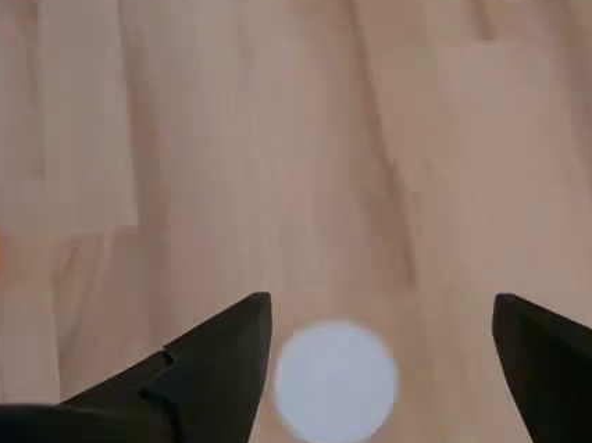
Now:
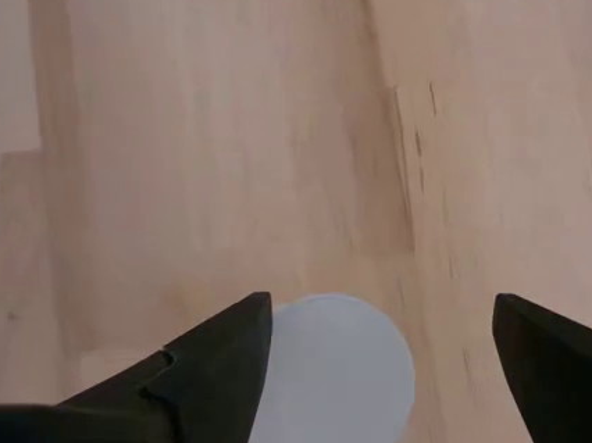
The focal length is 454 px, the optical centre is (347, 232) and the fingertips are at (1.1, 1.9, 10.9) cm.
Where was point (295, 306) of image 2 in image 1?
[315, 333]
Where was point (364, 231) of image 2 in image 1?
[375, 275]
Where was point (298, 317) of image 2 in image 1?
[317, 340]
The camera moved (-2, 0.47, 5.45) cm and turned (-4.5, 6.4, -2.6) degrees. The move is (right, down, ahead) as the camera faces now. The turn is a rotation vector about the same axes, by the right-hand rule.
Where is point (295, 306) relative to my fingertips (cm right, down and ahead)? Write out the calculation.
Same point in image 1: (315, 333)
Lens distortion: small
Corrected for the turn = (315, 333) rotated by (4.5, -6.4, 2.6) degrees = (260, 295)
Disparity in x = 260 - 295 = -35 px
Pixels from centre = 260 - 347 = -87 px
Depth = (focal length * move right - pixels from centre * move ahead) / disparity = (454 * (-2) - (-87) * 5.45) / (-35) = (-908 - (-474.15)) / (-35) = -433.85 / (-35) = 12.4 cm
Right of the camera = (x - centre x) * depth / focal length = (295 - 347) * 12.4 / 454 = -1.4 cm
Down from the camera = (y - centre y) * depth / focal length = (306 - 232) * 12.4 / 454 = 2.0 cm
Offset = (right, down, depth) - fingertips = (-1.4, 2.0, 12.4) - (1.1, 1.9, 10.9) = (-2.5, 0.1, 1.5) cm
Between the fingers? maybe
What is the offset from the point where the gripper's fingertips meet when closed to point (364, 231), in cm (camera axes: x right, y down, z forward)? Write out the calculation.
Same point in image 1: (375, 275)
Lens distortion: small
Corrected for the turn = (375, 275) rotated by (4.5, -6.4, 2.6) degrees = (323, 239)
Disparity in x = 323 - 364 = -41 px
Pixels from centre = 323 - 347 = -24 px
Depth = (focal length * move right - pixels from centre * move ahead) / disparity = (454 * (-2) - (-24) * 5.45) / (-41) = (-908 - (-130.8)) / (-41) = -777.2 / (-41) = 19.0 cm
Right of the camera = (x - centre x) * depth / focal length = (364 - 347) * 19.0 / 454 = 0.7 cm
Down from the camera = (y - centre y) * depth / focal length = (231 - 232) * 19.0 / 454 = 0.0 cm
Offset = (right, down, depth) - fingertips = (0.7, 0.0, 19.0) - (1.1, 1.9, 10.9) = (-0.4, -1.9, 8.1) cm
Between the fingers? no
